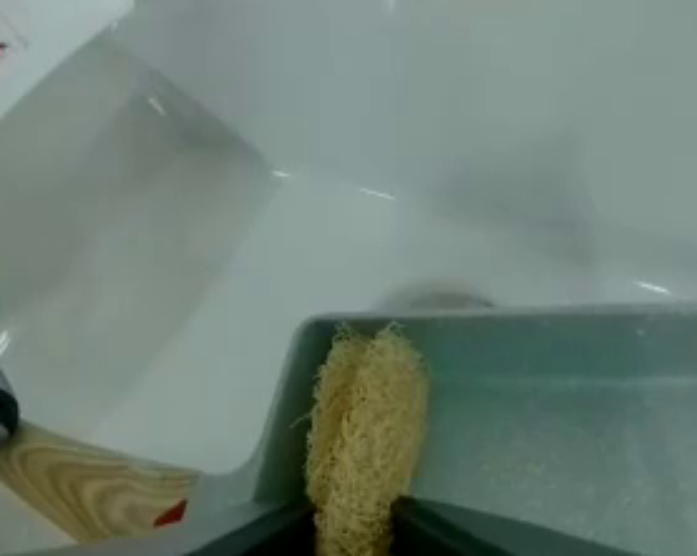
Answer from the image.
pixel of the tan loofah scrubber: (x=363, y=454)
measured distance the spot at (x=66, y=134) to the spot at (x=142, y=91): 6cm.
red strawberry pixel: Not visible.
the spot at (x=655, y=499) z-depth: 8cm.
